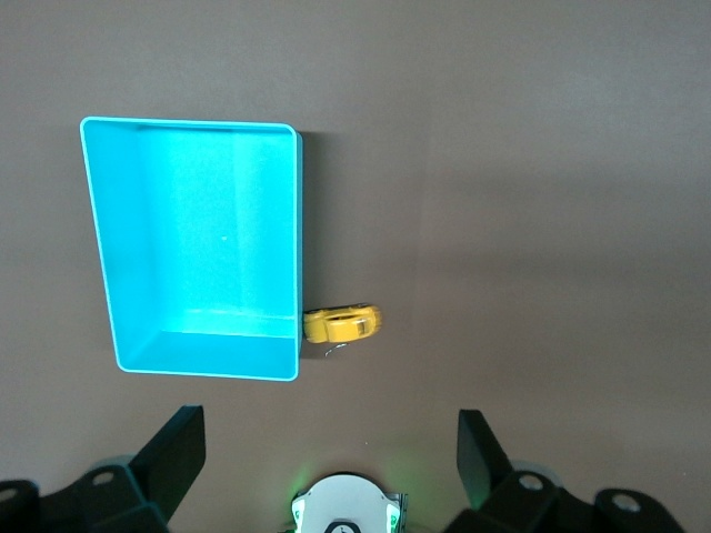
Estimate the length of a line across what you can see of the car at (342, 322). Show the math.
Actual span: about 5.2 cm
Endpoints: (340, 307), (345, 342)
Apparent span = sqrt((345 - 340)^2 + (342 - 307)^2) = 35 px
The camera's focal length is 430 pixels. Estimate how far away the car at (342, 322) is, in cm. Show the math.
Distance from the camera = focal length * actual span / apparent span = 430 * 5.2 / 35 = 63.9 cm
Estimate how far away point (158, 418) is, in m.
0.712
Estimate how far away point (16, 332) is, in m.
0.667
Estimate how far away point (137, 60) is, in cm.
54.2
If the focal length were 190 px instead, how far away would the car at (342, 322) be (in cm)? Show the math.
Distance from the camera = focal length * actual span / apparent span = 190 * 5.2 / 35 = 28.2 cm
